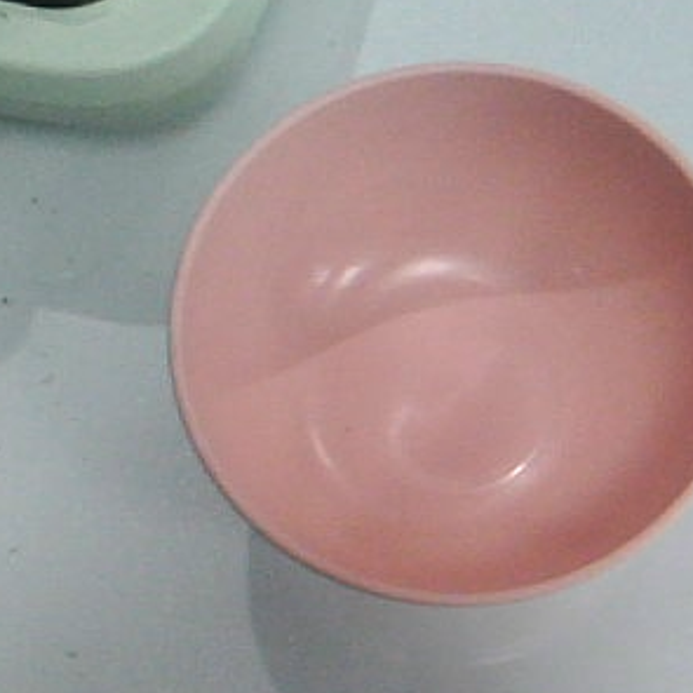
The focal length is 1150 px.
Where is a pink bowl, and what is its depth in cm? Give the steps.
Pixel: (461, 327)
Edges: (460, 66), (460, 602)
Span in the image = 602 - 66 = 536 px
True span: about 13.4 cm
Depth = focal length * true span / span in the image = 1150 * 13.4 / 536 = 28.8 cm
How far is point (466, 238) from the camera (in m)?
0.32
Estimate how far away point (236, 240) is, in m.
0.29
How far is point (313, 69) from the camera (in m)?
0.35
